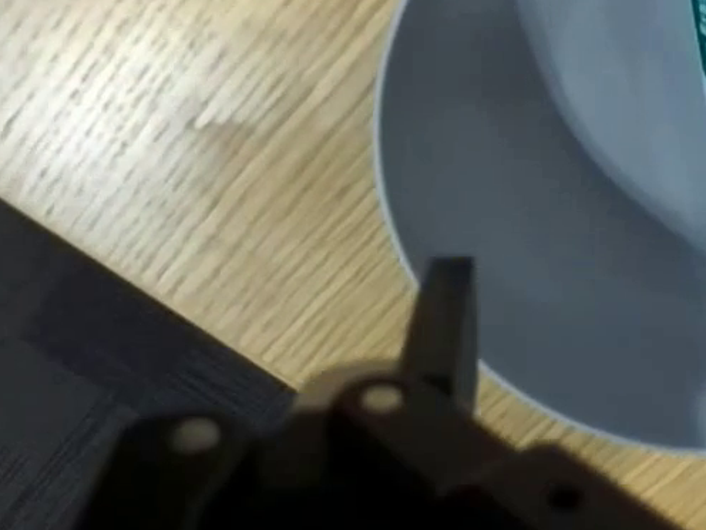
The camera is separated from point x=666, y=264 by 301mm.
By my estimate, point x=276, y=52 is 296mm from the camera.
The direct distance between point x=666, y=161 and point x=7, y=230 works out to 1020mm.
From point x=666, y=264 to point x=276, y=52 it is 128mm.
The vector from point x=49, y=529 to point x=662, y=470 has a length of 1197mm.
The camera is separated from point x=662, y=470 by 351mm.
Seen from the camera, point x=7, y=230 lies at a depth of 1211mm.
Looking at point x=258, y=147 and point x=49, y=529, the one further back is point x=49, y=529.
